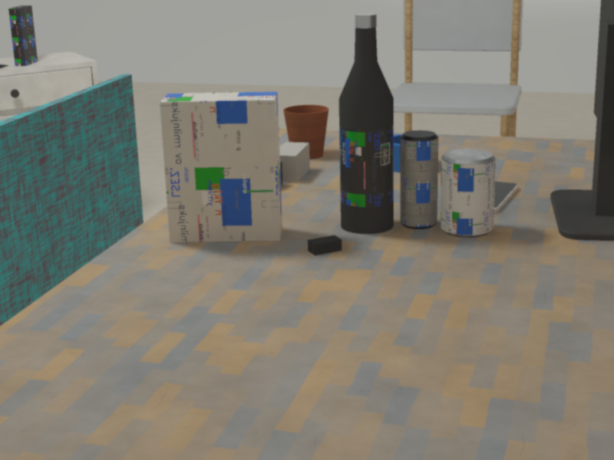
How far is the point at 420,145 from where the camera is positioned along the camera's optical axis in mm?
1401

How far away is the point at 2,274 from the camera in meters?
1.727

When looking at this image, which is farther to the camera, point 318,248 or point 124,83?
point 124,83

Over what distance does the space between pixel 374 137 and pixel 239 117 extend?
7.30 inches

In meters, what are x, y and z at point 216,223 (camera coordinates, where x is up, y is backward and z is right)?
(0.009, -1.404, -0.125)

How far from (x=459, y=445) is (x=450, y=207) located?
0.568 metres

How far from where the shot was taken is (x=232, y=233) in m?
1.408

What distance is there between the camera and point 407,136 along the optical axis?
141.1 cm

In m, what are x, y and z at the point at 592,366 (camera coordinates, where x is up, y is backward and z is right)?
(-0.136, -1.017, 0.286)

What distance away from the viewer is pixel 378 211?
1422 millimetres

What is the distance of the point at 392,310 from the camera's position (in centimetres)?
116.5

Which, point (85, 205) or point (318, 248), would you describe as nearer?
point (318, 248)

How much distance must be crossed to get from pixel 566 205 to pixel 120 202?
1.011 metres

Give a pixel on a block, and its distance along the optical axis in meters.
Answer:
(325, 244), 1.352 meters

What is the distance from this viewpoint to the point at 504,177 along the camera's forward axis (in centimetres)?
169.3

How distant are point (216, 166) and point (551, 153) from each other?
28.69 inches

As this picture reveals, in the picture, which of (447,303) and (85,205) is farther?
(85,205)

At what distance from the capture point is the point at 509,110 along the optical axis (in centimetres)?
327.8
